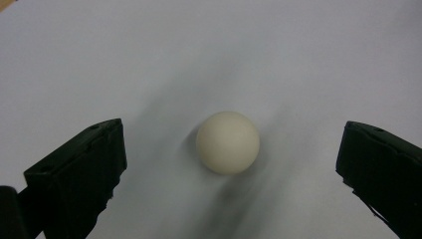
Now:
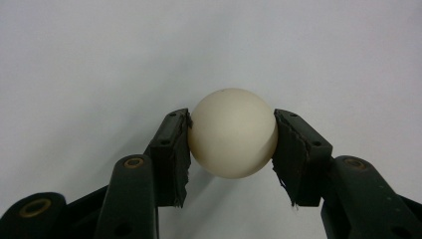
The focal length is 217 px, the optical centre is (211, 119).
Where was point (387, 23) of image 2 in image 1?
[367, 36]
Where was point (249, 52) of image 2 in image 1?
[237, 76]
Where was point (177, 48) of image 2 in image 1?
[171, 79]
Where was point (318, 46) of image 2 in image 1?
[303, 63]
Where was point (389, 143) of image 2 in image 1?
hidden
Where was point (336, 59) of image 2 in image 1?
[322, 74]
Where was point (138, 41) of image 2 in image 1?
[136, 77]
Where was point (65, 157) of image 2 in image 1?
hidden
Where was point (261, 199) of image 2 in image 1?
[259, 217]
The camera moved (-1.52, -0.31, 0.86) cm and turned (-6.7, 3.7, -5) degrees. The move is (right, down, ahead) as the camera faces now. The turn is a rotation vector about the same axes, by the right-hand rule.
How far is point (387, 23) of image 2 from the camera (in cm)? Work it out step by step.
In image 1: (367, 36)
Lens distortion: small
Without the rotation = (367, 36) rotated by (6.7, -3.7, 5) degrees = (361, 24)
Parallax in x = 361 − 387 = -26 px
Pixels from centre = 361 − 211 = 150 px
Depth = (focal length × move right − pixels from centre × move ahead) / parallax = (217 × (-1.52) − 150 × 0.86) / (-26) = (-329.84 − 129) / (-26) = -458.84 / (-26) = 17.6 cm
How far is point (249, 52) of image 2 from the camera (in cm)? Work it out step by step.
In image 1: (237, 76)
Lens distortion: small
Without the rotation = (237, 76) rotated by (6.7, -3.7, 5) degrees = (228, 51)
Parallax in x = 228 − 249 = -21 px
Pixels from centre = 228 − 211 = 17 px
Depth = (focal length × move right − pixels from centre × move ahead) / parallax = (217 × (-1.52) − 17 × 0.86) / (-21) = (-329.84 − 14.62) / (-21) = -344.46 / (-21) = 16.4 cm
